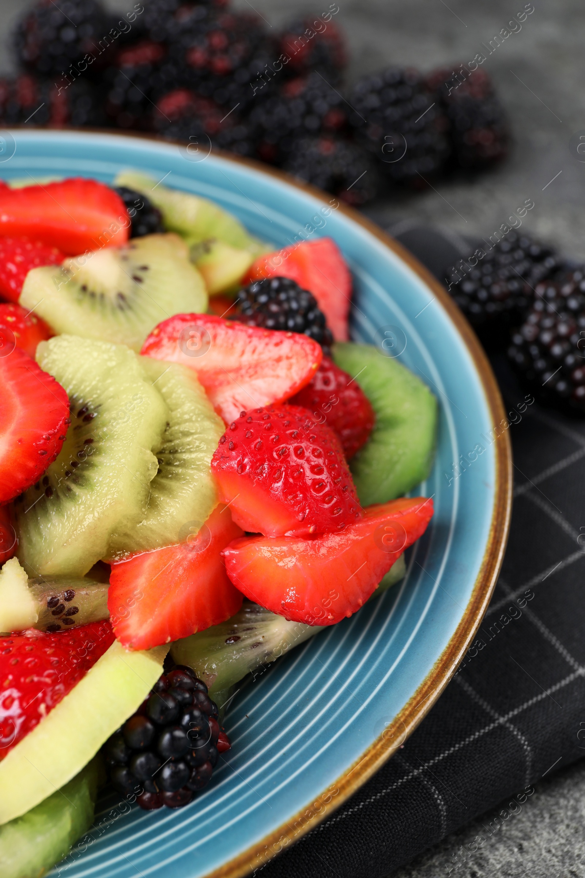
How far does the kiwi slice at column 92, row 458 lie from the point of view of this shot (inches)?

About 9.0 inches.

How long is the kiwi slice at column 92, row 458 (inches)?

About 1.8 inches.

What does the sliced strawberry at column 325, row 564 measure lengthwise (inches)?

About 1.4 inches.

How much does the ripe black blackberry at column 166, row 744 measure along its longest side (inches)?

About 1.0 inches.

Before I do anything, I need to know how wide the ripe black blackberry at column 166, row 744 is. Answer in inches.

About 0.7 inches.

